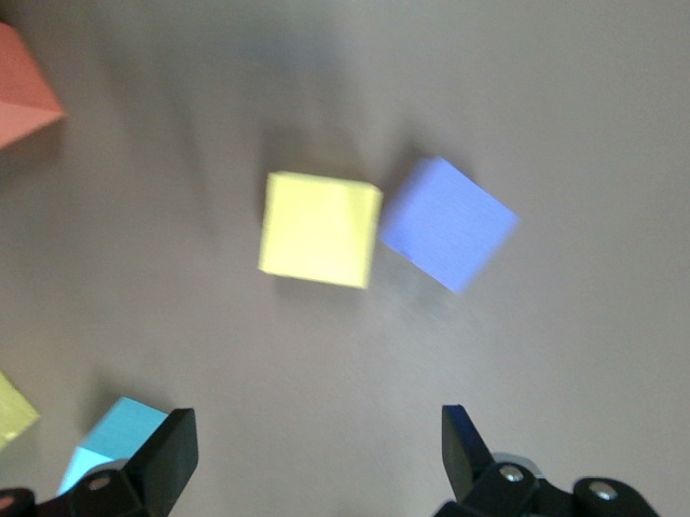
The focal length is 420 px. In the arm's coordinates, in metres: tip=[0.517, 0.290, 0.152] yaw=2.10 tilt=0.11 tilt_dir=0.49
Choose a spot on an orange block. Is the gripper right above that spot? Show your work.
Orange block: pixel (29, 107)
Where the gripper would land: (331, 292)
Gap right in the picture ≈ -0.180 m
Gap up in the picture ≈ 0.132 m
Picture right, in the arm's axes = (cos(yaw), sin(yaw)) = (cos(2.10), sin(2.10)) = (-0.505, 0.863)
Picture up, in the arm's axes = (-sin(yaw), cos(yaw)) = (-0.863, -0.505)
Move = gap right × picture right + gap up × picture up = -0.180 × (-0.505, 0.863) + 0.132 × (-0.863, -0.505) = (-0.023, -0.222) m
Goal = tip + move = (0.517, 0.290) + (-0.023, -0.222) = (0.494, 0.068) m
Distance to move = √((-0.023)² + (-0.222)²) = 0.223 m
Lined up (within 0.02 m)? 0.223 ≥ 0.02, so no
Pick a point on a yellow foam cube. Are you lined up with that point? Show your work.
Yellow foam cube: pixel (319, 220)
Where the gripper would land: (331, 292)
Gap right in the picture ≈ -0.005 m
Gap up in the picture ≈ 0.063 m
Picture right, in the arm's axes = (cos(yaw), sin(yaw)) = (cos(2.10), sin(2.10)) = (-0.505, 0.863)
Picture up, in the arm's axes = (-sin(yaw), cos(yaw)) = (-0.863, -0.505)
Move = gap right × picture right + gap up × picture up = -0.005 × (-0.505, 0.863) + 0.063 × (-0.863, -0.505) = (-0.052, -0.036) m
Goal = tip + move = (0.517, 0.290) + (-0.052, -0.036) = (0.465, 0.254) m
Distance to move = √((-0.052)² + (-0.036)²) = 0.063 m
Lined up (within 0.02 m)? 0.063 ≥ 0.02, so no
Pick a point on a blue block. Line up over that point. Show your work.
Blue block: pixel (442, 223)
Where the gripper would land: (331, 292)
Gap right in the picture ≈ 0.068 m
Gap up in the picture ≈ 0.060 m
Picture right, in the arm's axes = (cos(yaw), sin(yaw)) = (cos(2.10), sin(2.10)) = (-0.505, 0.863)
Picture up, in the arm's axes = (-sin(yaw), cos(yaw)) = (-0.863, -0.505)
Move = gap right × picture right + gap up × picture up = 0.068 × (-0.505, 0.863) + 0.060 × (-0.863, -0.505) = (-0.086, 0.028) m
Goal = tip + move = (0.517, 0.290) + (-0.086, 0.028) = (0.431, 0.318) m
Distance to move = √((-0.086)² + 0.028²) = 0.090 m
Already lined up (within 0.02 m)? 0.090 ≥ 0.02, so no
